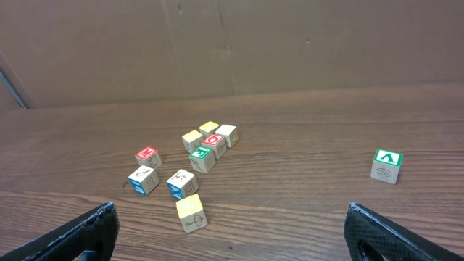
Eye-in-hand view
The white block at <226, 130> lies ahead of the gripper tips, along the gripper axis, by 320 mm.
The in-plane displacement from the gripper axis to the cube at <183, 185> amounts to 67 mm left and 136 mm down.
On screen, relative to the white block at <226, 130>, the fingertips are lower.
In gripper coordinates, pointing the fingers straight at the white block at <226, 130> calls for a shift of 8 mm left and 111 mm down.
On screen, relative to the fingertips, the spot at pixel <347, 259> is lower.
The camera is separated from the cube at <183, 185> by 328 mm.
